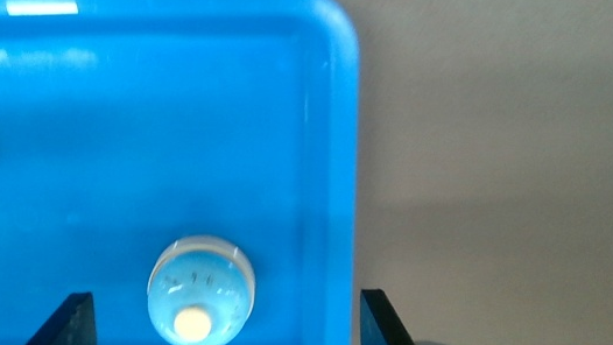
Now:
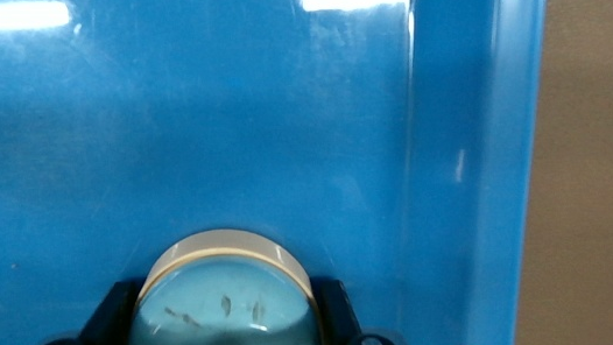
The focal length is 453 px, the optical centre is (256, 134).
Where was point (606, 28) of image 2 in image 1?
[417, 134]
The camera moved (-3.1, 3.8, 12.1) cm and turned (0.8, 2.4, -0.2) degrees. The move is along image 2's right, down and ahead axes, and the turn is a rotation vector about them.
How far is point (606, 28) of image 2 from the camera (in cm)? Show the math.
Match in image 1: (417, 134)
Lens distortion: small
With the camera's turn undone = (417, 134) rotated by (-0.8, -2.4, 0.2) degrees = (396, 141)
Disparity in x = 396 - 606 = -210 px
Pixels from centre = 396 - 256 = 140 px
Depth = (focal length · move right - pixels from centre · move ahead) / disparity = (453 · (-3.1) - 140 · 12.1) / (-210) = (-1404.3 - 1694) / (-210) = -3098.3 / (-210) = 14.8 cm
